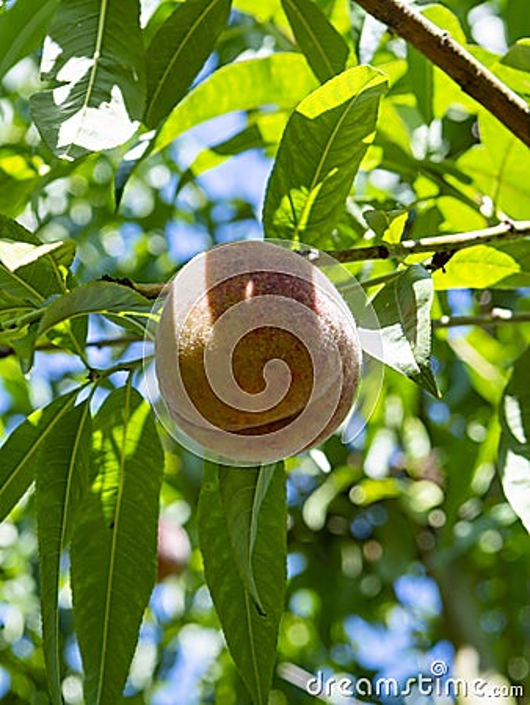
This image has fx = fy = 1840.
Input: how far is the green leaf near (322, 155) from the peach near (256, 353) in real life
In inches, please.
Output: approximately 4.7 inches
Input: How wide is the peach near (256, 353), so I know how far to open the claw in inches?
Output: approximately 2.6 inches
Input: Where along the depth axis is the peach near (256, 353), counting from the camera in inches?
Output: approximately 21.3 inches
Input: The green leaf near (322, 155) less wide than 0.48 inches?
Output: no
Input: How far is the green leaf near (322, 155) from where the picture was taken in inches?
Output: approximately 25.0 inches
